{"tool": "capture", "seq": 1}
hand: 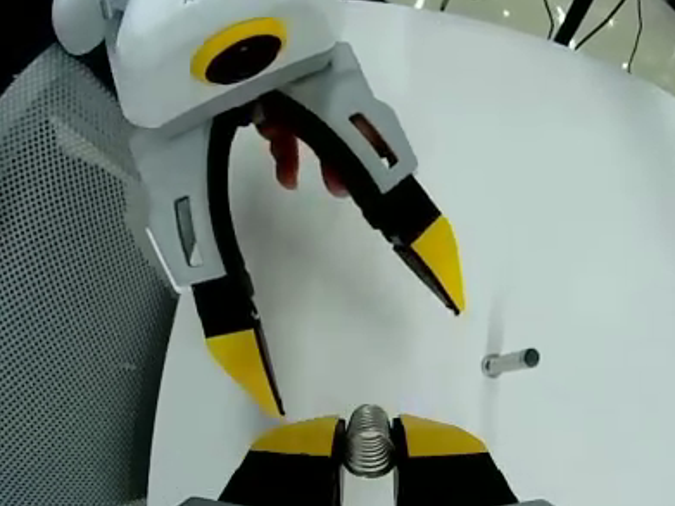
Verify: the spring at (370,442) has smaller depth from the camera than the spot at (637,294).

yes

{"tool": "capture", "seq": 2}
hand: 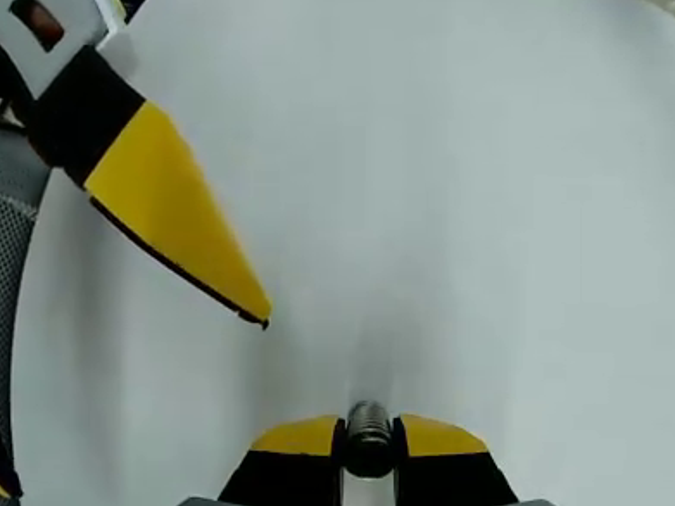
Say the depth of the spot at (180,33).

It's about 20.9cm away.

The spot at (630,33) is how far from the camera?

Approximately 20.7cm.

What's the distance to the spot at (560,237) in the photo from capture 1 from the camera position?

Close to 26.2cm.

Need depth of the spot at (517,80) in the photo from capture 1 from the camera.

About 33.1cm from the camera.

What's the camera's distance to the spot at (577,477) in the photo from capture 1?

The camera is 19.0cm from the spot at (577,477) in the photo from capture 1.

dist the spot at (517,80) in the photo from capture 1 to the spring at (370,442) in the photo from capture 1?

My estimate is 38.3cm.

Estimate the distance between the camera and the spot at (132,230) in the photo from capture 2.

Close to 6.9cm.

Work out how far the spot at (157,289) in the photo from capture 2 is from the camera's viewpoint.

Estimated at 15.7cm.

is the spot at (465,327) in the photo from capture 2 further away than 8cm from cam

yes

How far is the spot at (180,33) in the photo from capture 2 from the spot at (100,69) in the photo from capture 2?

The distance is about 19.2cm.

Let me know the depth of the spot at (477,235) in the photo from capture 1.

About 26.3cm.

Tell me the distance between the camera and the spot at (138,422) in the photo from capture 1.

Looks like 24.2cm.

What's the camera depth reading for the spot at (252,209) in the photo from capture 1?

Estimated at 27.4cm.

